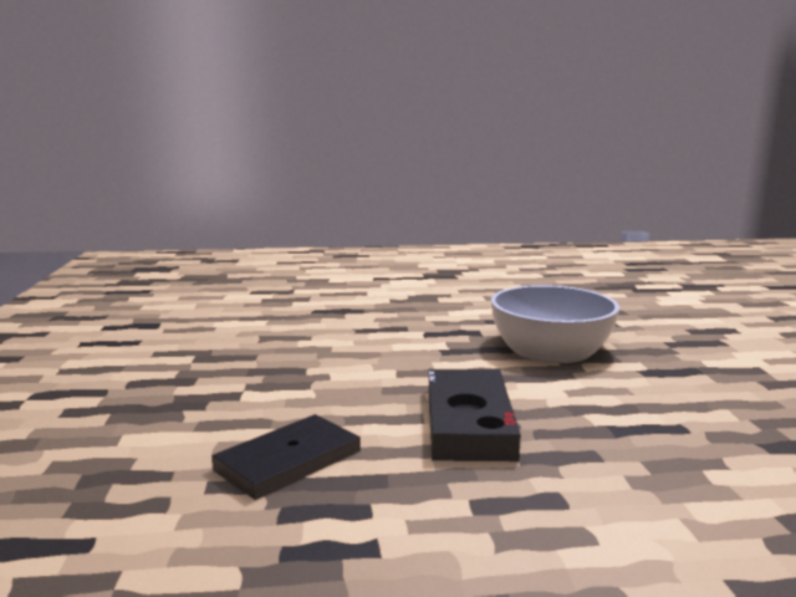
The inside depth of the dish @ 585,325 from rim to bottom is 40 millimeters.
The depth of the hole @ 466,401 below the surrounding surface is 9 millimeters.
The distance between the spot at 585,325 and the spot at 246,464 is 304 millimeters.
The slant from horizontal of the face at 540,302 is 74°.
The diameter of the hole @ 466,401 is 28 millimeters.
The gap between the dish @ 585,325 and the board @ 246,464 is 199 millimeters.
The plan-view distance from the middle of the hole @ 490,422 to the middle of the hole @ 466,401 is 34 millimeters.
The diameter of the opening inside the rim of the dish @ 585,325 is 106 millimeters.
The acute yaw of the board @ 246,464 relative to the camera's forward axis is 45°.
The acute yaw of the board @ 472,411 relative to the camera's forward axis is 1°.
